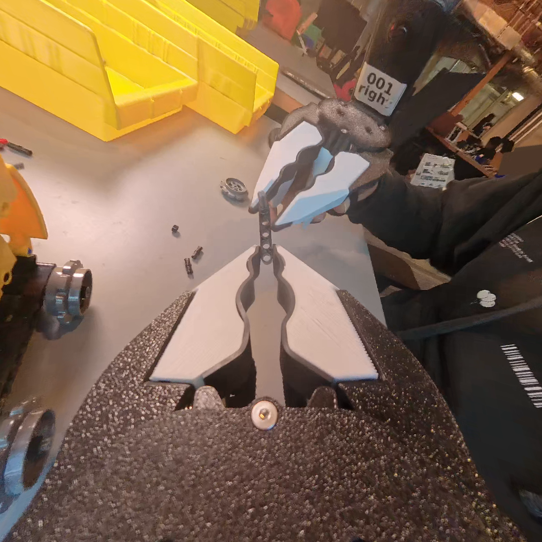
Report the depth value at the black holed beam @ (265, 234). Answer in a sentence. The black holed beam @ (265, 234) appears at a camera distance of 0.151 m.
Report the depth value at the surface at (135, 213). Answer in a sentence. The surface at (135, 213) appears at a camera distance of 0.226 m.
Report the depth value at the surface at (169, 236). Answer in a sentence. The surface at (169, 236) appears at a camera distance of 0.228 m.
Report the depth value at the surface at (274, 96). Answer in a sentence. The surface at (274, 96) appears at a camera distance of 0.551 m.
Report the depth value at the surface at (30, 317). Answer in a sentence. The surface at (30, 317) appears at a camera distance of 0.126 m.
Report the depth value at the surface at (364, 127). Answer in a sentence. The surface at (364, 127) appears at a camera distance of 0.198 m.
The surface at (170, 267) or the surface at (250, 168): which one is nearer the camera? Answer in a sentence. Of the two, the surface at (170, 267) and the surface at (250, 168), the one nearest the camera is the surface at (170, 267).
